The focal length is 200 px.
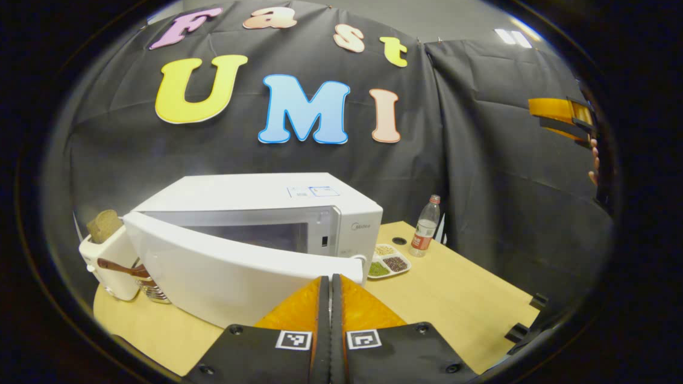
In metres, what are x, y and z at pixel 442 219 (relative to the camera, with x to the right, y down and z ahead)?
(0.611, 0.190, 1.042)

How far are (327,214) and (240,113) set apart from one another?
0.537 metres

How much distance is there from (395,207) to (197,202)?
0.866 meters

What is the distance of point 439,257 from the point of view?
600 mm

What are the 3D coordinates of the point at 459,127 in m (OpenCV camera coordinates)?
(0.662, -0.407, 0.869)

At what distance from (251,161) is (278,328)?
661 mm

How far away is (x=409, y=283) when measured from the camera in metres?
0.469

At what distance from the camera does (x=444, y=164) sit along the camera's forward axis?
1005 millimetres

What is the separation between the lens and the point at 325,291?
0.108 m

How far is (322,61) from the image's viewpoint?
65.2 centimetres

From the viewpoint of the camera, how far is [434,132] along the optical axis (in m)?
0.964

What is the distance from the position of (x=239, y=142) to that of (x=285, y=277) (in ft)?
2.000

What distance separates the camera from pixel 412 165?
0.948 meters

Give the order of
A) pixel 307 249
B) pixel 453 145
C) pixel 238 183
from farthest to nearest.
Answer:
pixel 453 145 > pixel 238 183 > pixel 307 249

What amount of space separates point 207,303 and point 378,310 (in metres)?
0.193

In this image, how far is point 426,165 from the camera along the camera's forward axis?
98.7cm

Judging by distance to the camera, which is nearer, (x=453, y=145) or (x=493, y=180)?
(x=493, y=180)

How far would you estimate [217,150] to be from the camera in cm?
54.5

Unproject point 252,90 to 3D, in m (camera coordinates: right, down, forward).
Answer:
(-0.316, -0.420, 0.551)

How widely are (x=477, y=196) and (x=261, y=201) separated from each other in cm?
101.8

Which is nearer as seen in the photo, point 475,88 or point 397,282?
point 397,282

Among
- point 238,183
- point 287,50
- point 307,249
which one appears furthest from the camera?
point 287,50

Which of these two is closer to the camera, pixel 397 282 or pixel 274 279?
pixel 274 279
